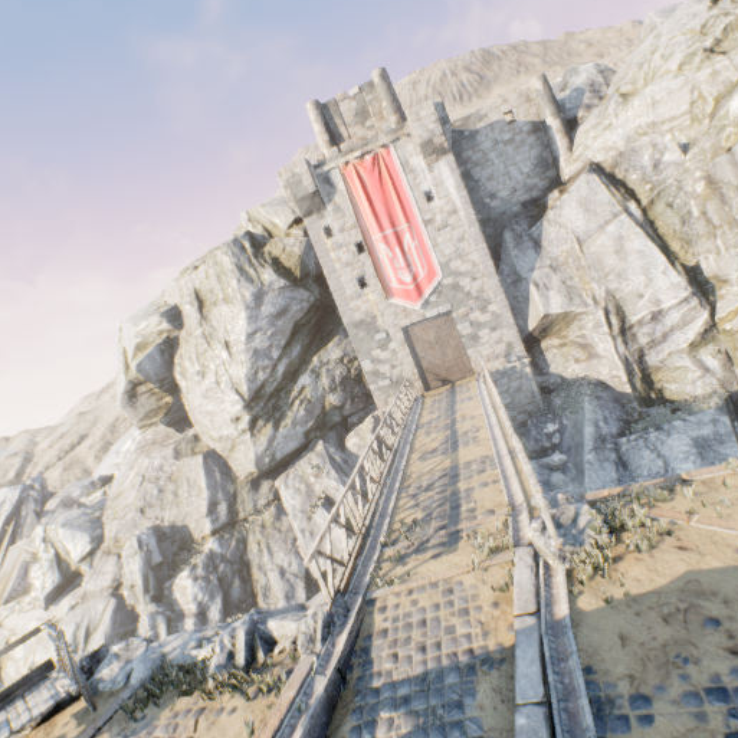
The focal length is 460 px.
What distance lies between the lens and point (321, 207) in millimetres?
25747

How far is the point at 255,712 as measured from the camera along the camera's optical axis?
7360mm

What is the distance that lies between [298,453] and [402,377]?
8447 mm

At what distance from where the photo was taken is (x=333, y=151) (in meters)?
25.2

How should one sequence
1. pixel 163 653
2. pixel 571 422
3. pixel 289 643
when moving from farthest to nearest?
pixel 571 422 → pixel 163 653 → pixel 289 643

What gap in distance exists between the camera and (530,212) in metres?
26.5

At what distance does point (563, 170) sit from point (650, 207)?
5.65m

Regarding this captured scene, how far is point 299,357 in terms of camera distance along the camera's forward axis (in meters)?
28.4

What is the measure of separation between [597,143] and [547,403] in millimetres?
14438

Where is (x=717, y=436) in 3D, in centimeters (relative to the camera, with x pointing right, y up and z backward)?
(1405, -269, -1809)

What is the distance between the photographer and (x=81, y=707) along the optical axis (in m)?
9.51

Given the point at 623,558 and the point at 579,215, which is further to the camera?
the point at 579,215

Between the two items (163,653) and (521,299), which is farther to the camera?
(521,299)

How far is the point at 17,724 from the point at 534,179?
2937 cm

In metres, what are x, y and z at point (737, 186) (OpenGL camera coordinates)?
(15.24, 7.59, -17.99)

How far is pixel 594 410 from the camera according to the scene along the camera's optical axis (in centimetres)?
2209

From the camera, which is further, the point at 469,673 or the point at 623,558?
the point at 623,558

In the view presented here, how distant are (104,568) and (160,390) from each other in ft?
38.7

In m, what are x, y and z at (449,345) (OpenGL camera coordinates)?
(4.63, 1.38, -26.03)

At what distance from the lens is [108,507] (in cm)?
3232

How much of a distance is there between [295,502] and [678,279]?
2302 cm

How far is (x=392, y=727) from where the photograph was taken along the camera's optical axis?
6567 mm

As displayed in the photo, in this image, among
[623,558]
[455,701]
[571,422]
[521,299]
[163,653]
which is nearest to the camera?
[455,701]
